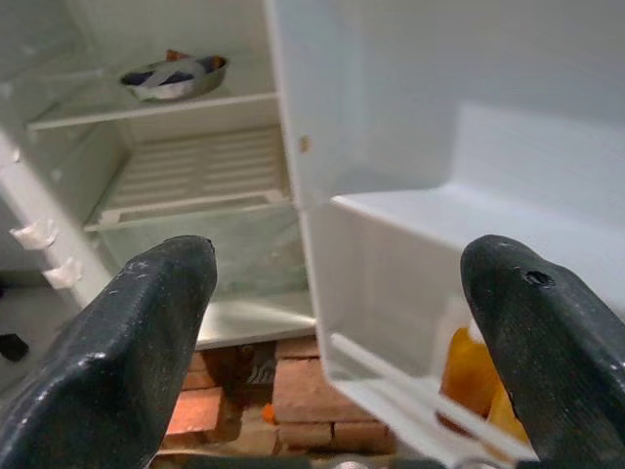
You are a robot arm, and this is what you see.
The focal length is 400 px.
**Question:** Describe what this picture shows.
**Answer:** A gripper with two black fingers faces an open, mostly empty white fridge with a round dish on a shelf, orange-yellow items in the door and reddish bricks below.

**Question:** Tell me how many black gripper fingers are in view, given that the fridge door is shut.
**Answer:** Two, but the fridge door is open.

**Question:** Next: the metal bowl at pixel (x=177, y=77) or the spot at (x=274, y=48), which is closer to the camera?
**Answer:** The spot at (x=274, y=48)

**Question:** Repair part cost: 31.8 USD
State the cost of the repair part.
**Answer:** 31.8 USD

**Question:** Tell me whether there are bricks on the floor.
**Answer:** Yes, there are bricks on the floor.

